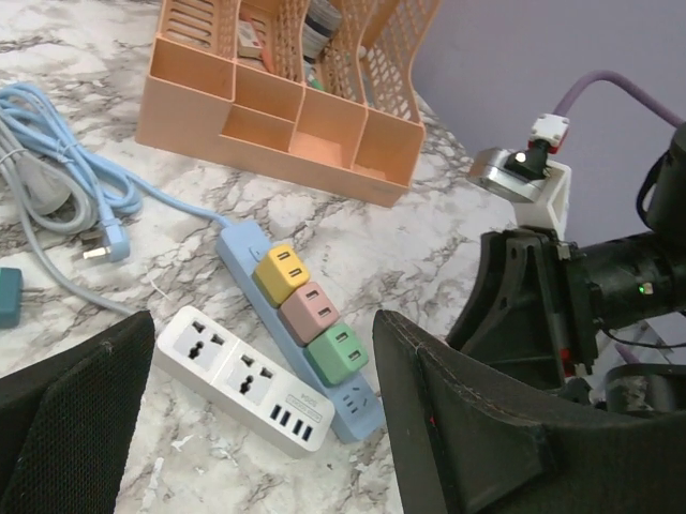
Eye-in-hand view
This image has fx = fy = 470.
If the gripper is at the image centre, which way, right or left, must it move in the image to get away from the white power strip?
right
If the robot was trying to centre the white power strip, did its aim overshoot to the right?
yes
